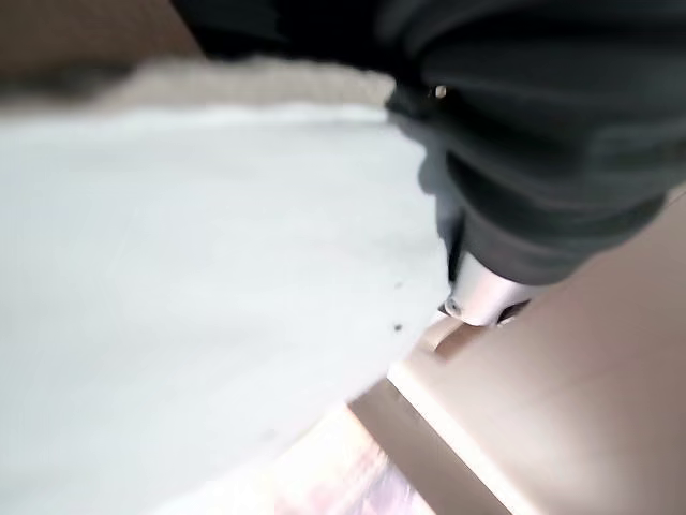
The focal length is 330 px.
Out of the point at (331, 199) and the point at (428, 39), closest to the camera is the point at (428, 39).
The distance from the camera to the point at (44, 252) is 61 mm.
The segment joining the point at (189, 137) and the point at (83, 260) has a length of 31 mm.
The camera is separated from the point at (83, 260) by 64 mm.
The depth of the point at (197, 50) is 65 mm.
